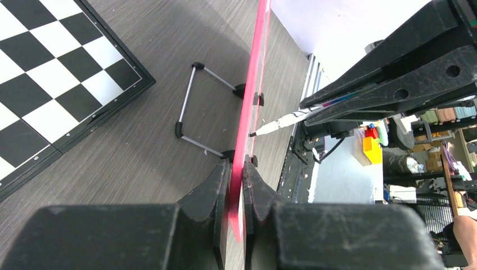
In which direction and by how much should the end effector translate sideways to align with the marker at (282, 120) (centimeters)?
4.2 centimeters to the right
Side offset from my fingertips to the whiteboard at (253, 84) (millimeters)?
12 millimeters to the right
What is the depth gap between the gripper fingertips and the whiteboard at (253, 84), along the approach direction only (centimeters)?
4.4 centimeters
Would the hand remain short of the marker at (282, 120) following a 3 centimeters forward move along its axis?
yes
